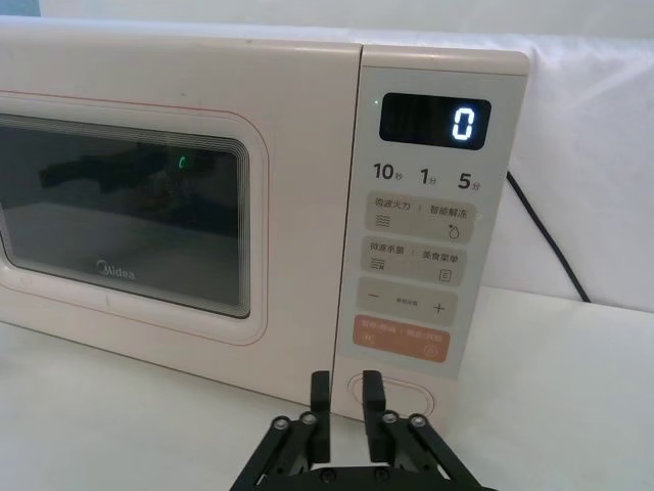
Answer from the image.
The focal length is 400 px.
How far are the point at (94,378) and the point at (89,427) from each other, in cm? Tell me briefly.

roughly 5.2 cm

Point to a control panel.

(424,240)

Guess how far the button at (400,394) is from the lens. In cm, please. Tell me briefly.

About 26.6 cm from the camera.

